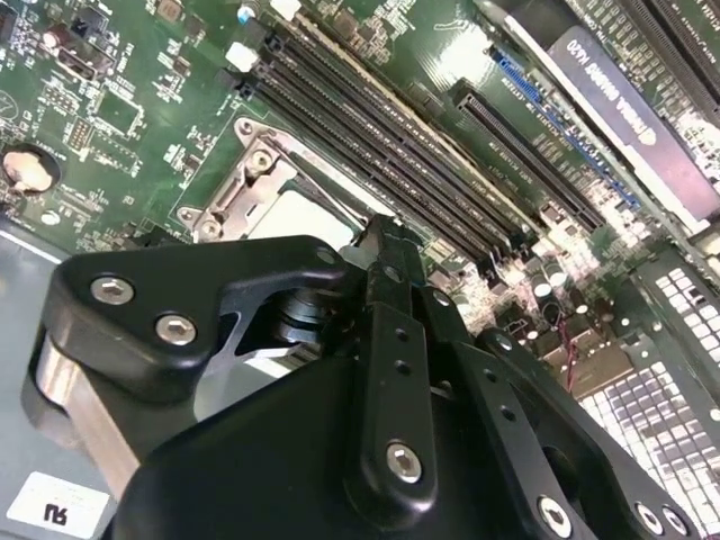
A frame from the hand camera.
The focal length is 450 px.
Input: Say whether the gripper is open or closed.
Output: The gripper looks closed, with its fingertips together.
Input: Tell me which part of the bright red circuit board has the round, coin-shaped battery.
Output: The circuit board is green, not red, and the round battery is on its left side.
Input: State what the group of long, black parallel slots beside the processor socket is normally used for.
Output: Holding computer memory modules
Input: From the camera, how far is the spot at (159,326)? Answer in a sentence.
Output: The spot at (159,326) lies at roughly 7 cm from the camera.
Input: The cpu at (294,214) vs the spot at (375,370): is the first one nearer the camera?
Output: no
